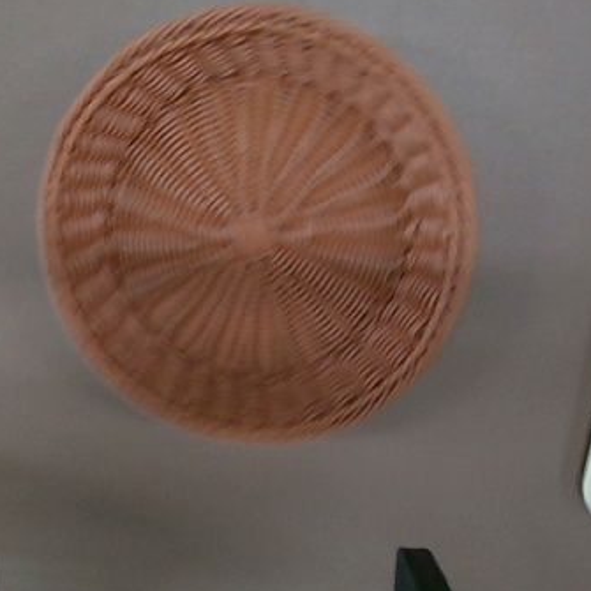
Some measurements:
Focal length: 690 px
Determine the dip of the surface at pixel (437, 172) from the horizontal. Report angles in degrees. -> 61 degrees
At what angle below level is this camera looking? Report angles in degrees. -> 77 degrees
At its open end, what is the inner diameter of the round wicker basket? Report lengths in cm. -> 27.3 centimetres
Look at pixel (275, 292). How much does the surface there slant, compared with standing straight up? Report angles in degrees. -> 89 degrees
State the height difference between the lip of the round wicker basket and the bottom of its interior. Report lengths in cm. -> 4.6 centimetres
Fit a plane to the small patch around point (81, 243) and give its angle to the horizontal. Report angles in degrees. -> 55 degrees
